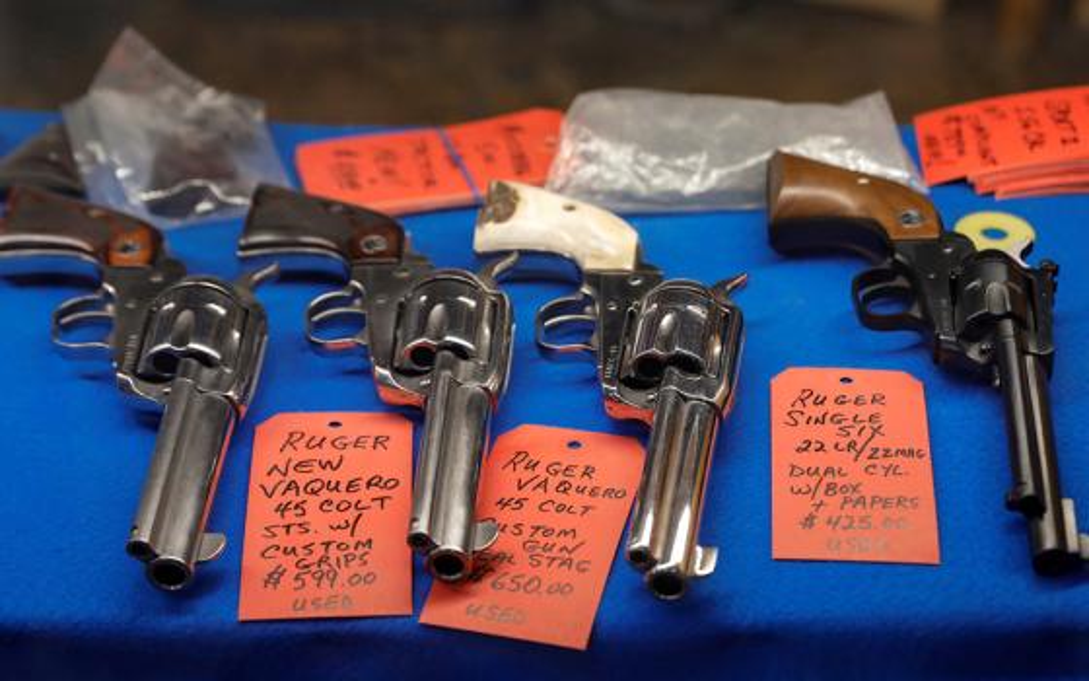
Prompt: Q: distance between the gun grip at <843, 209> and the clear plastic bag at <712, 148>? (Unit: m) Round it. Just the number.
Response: 0.13

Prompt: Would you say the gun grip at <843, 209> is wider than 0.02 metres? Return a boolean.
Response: true

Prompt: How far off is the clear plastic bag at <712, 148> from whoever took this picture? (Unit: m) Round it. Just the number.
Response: 1.23

